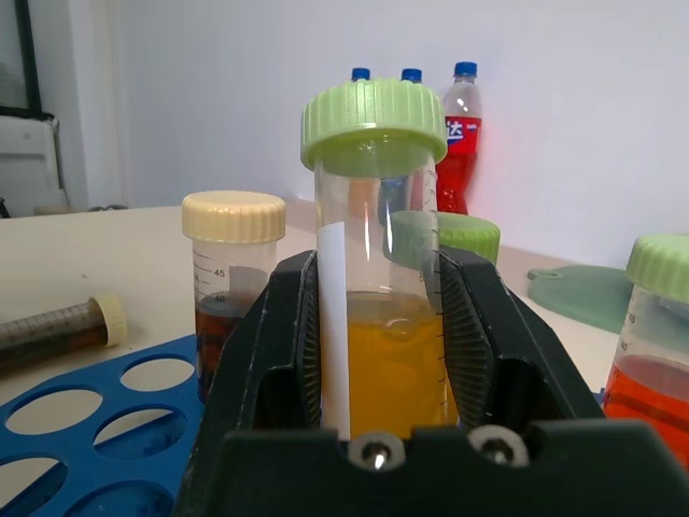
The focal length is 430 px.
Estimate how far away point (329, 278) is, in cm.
8.8
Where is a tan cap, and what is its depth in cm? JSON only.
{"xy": [219, 215], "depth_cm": 13.3}
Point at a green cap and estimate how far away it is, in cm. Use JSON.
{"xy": [659, 261], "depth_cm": 11.8}
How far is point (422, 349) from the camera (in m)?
0.087
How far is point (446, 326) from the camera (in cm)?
8.8
